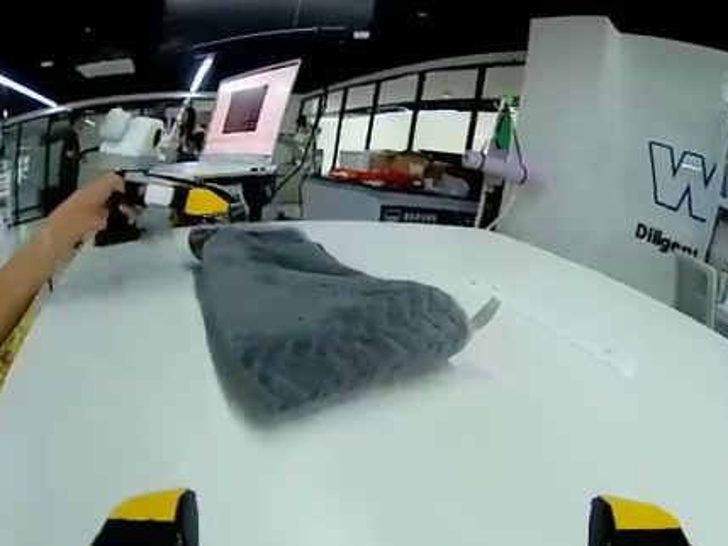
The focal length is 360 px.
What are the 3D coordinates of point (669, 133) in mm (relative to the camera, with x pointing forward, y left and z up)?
(1639, -2029, 1091)

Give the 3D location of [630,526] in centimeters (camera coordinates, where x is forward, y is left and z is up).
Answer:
(5.7, -7.2, -6.6)

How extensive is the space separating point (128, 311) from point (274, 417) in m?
0.232

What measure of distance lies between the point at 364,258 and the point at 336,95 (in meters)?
5.905

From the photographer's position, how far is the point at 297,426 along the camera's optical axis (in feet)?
0.671

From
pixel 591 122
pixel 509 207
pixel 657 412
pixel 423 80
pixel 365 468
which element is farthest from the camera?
pixel 423 80

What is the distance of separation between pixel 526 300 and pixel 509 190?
2.464 metres

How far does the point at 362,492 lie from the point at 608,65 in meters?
3.019

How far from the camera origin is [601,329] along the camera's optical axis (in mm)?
430

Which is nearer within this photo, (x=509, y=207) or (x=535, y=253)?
(x=535, y=253)

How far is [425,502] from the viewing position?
15.5 cm

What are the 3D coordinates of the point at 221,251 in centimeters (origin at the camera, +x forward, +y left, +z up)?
(38.0, 16.0, 2.8)

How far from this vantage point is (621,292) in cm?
68.5

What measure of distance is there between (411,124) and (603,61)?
2694 mm

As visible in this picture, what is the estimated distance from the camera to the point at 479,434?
21.1 centimetres

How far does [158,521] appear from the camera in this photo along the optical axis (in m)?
0.068

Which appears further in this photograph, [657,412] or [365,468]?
[657,412]

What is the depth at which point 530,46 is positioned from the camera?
91.35 inches

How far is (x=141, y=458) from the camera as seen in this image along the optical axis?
0.503 ft

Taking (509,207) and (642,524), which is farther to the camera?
(509,207)

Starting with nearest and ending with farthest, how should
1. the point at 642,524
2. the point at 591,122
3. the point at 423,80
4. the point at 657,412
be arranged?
the point at 642,524
the point at 657,412
the point at 591,122
the point at 423,80

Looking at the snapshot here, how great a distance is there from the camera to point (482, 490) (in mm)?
163

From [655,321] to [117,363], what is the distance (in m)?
0.823
